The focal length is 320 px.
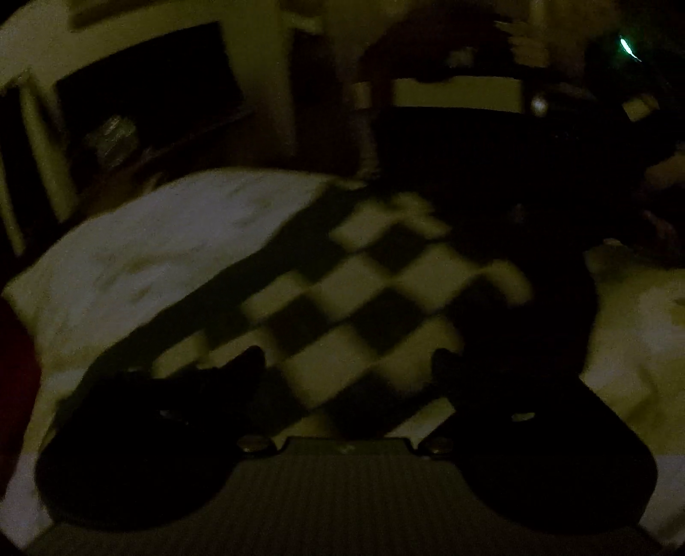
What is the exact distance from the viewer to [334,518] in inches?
1.66

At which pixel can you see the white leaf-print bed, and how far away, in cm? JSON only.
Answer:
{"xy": [162, 248], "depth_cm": 45.8}

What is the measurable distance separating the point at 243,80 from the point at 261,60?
187mm

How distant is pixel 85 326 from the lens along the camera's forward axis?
1.231ft

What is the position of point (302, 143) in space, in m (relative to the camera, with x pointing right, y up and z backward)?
(-0.276, 0.852, -1.875)

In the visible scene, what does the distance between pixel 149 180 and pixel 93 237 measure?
913 mm

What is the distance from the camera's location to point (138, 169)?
1.251m

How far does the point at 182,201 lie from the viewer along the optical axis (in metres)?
0.587

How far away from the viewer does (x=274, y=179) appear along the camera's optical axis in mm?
548

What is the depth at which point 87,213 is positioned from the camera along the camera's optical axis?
1155mm

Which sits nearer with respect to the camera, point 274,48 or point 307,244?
point 307,244

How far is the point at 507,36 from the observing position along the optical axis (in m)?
0.673

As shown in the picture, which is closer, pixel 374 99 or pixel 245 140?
pixel 374 99

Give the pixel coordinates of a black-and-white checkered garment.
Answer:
[364, 308]

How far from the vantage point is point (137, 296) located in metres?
0.374

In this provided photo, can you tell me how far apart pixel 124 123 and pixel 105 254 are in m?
1.155

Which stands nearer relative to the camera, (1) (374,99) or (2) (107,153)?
(1) (374,99)

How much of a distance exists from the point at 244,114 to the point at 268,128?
8.59 inches

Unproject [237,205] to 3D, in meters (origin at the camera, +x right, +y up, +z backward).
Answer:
(-0.179, 0.124, -0.503)
